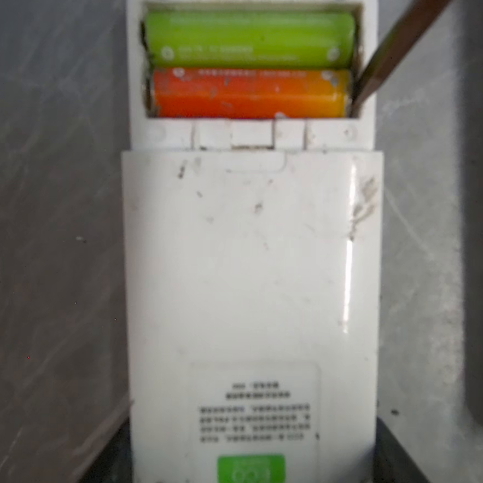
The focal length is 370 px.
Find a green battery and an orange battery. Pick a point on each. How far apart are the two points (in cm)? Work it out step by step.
Green battery: pixel (236, 40), depth ≈ 7.5 cm
Orange battery: pixel (188, 92), depth ≈ 7.5 cm
Gap across the image ≈ 1.4 cm
Depth gap = 7.5 - 7.5 = 0.0 cm
Distance = √(gap across the image² + depth gap²) = √(1.4² + 0.0²) = 1.4 cm
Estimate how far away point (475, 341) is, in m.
0.092
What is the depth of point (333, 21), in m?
0.076
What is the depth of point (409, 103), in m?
0.088
